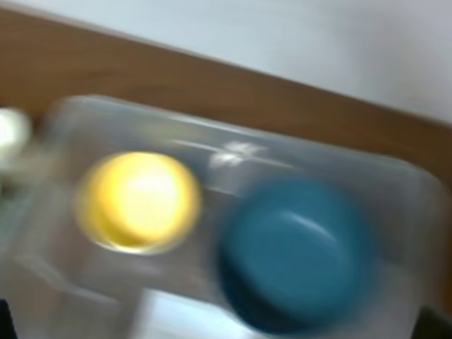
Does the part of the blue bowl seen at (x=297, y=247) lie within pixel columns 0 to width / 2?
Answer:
no
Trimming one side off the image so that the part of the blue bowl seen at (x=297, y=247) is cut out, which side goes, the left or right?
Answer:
right
